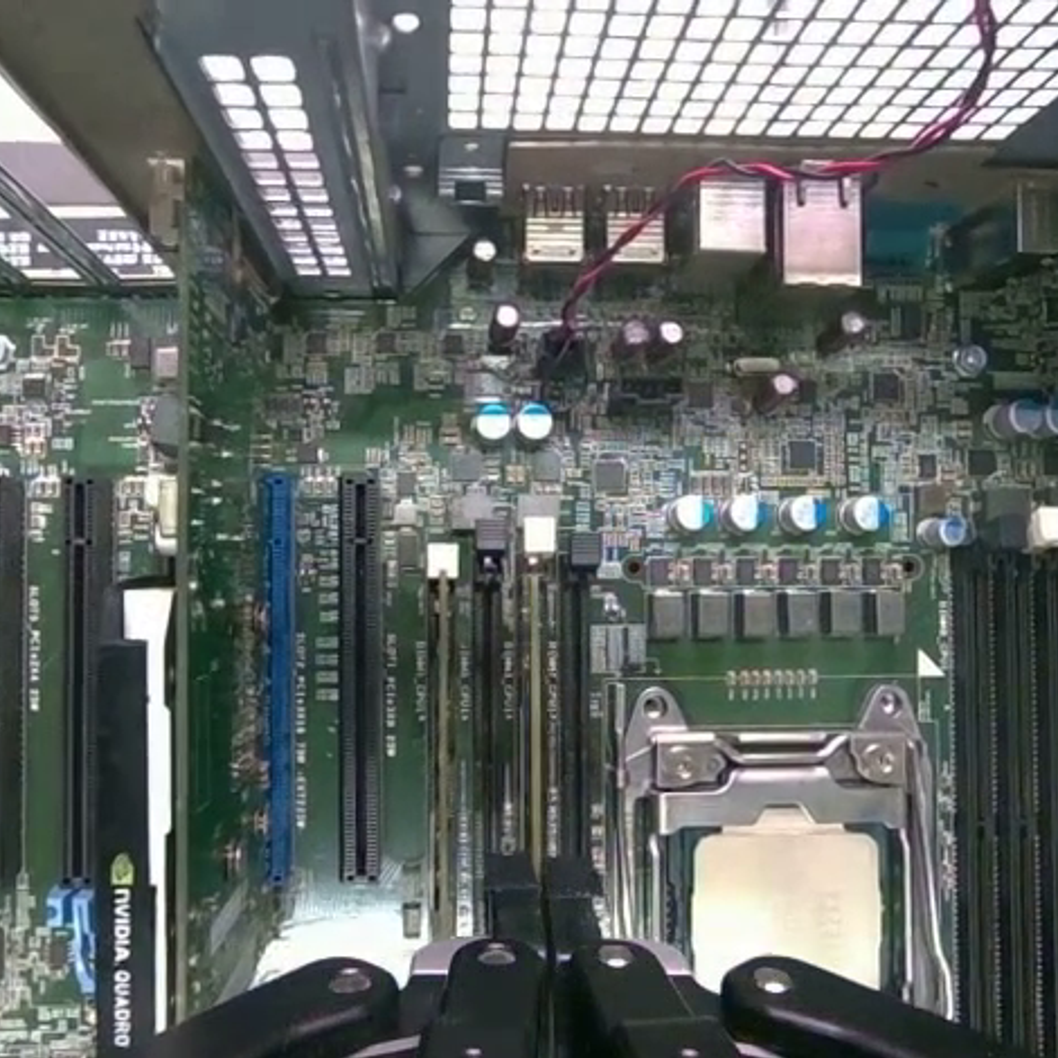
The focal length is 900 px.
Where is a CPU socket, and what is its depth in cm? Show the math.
Location: (788, 881)
Edge pixels: (613, 852), (934, 849)
Size in pixels = sqrt((934 - 613)**2 + (852 - 849)**2) = 321 px
Physical size ~ 7.4 cm
Depth = focal length * physical size / size in pixels = 900 * 7.4 / 321 = 20.7 cm
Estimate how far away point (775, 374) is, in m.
0.210
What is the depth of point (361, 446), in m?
0.206
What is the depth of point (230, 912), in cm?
15.8
